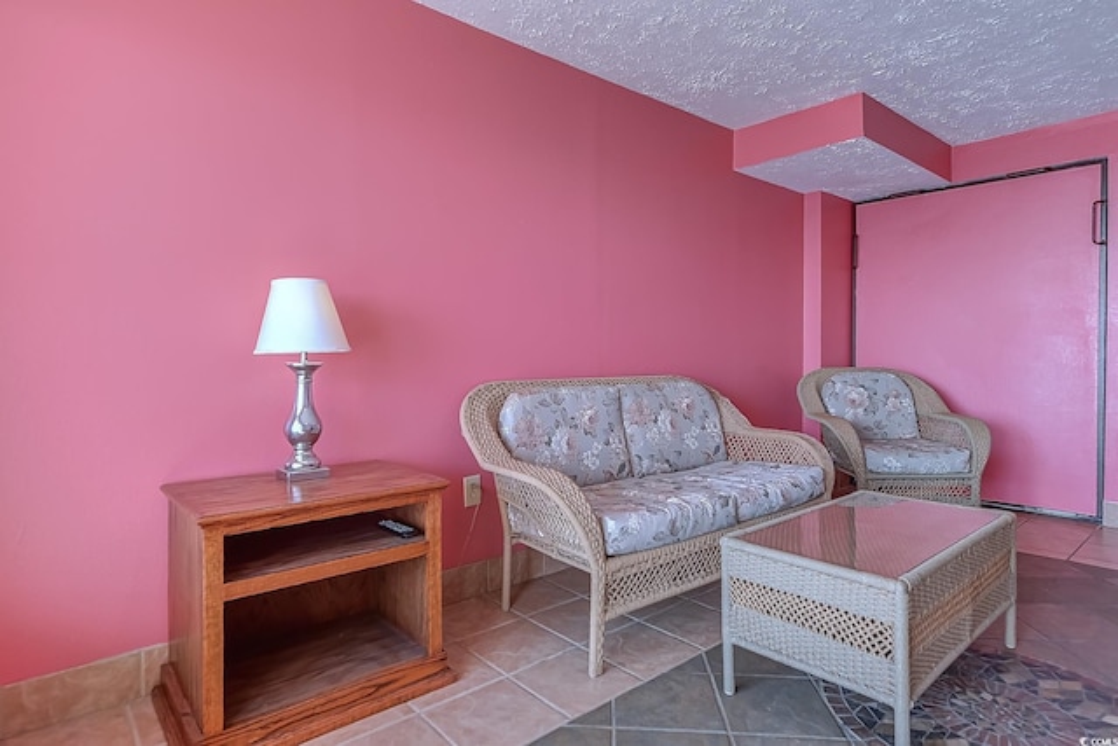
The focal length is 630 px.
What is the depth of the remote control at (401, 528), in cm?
187.7
